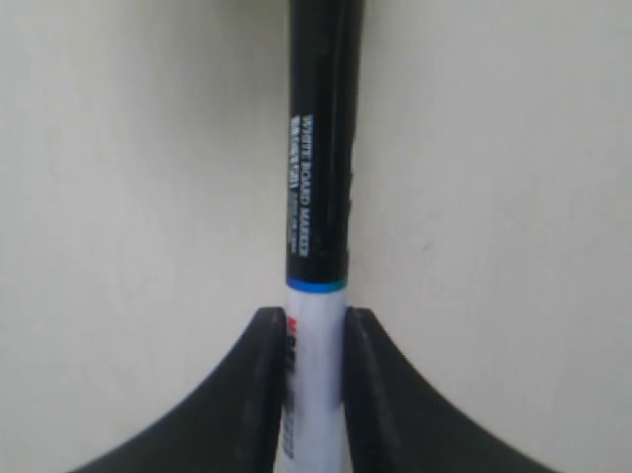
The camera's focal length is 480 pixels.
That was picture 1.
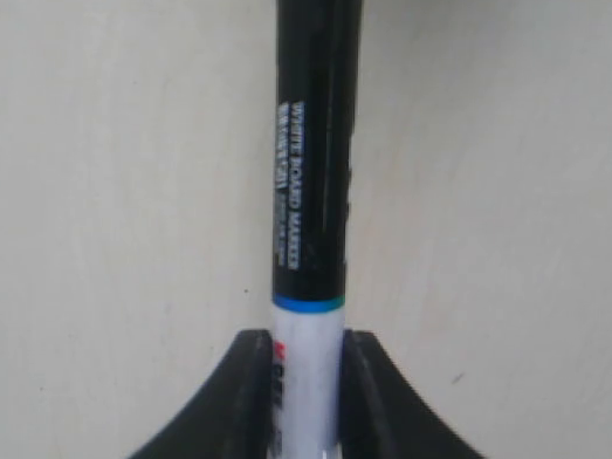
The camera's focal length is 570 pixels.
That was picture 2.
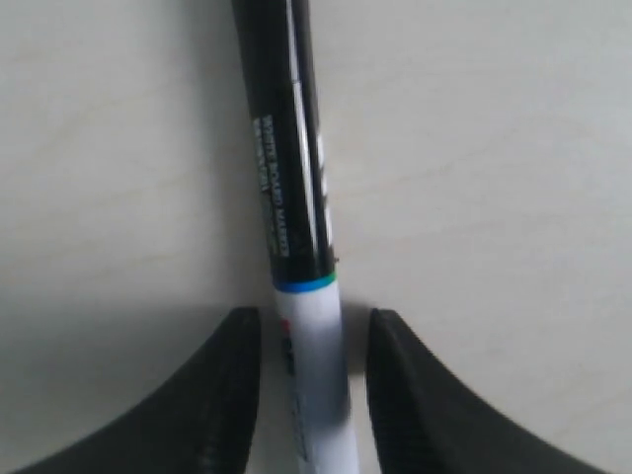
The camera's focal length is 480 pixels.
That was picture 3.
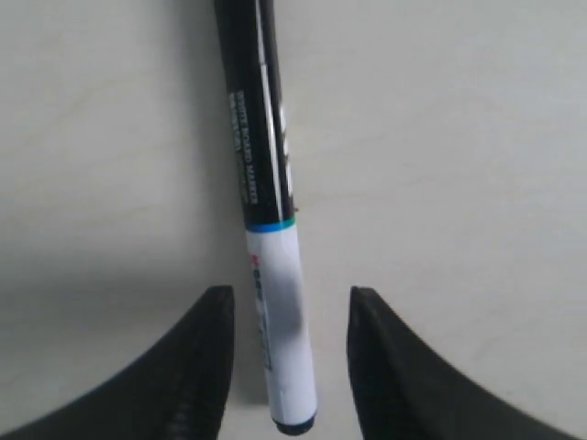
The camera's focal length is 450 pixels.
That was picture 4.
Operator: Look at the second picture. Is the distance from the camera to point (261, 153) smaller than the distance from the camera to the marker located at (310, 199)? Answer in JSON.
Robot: {"answer": false}
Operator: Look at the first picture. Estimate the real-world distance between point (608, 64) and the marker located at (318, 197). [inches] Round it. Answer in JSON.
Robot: {"answer_in": 3}
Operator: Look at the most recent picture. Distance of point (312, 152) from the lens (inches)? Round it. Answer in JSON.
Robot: {"answer_in": 5}
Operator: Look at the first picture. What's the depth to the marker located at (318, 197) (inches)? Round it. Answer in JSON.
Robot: {"answer_in": 4}
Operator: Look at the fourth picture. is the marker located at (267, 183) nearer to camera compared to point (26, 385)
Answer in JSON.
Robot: {"answer": true}
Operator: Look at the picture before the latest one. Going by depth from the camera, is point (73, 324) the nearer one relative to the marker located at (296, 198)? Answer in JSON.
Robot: {"answer": false}
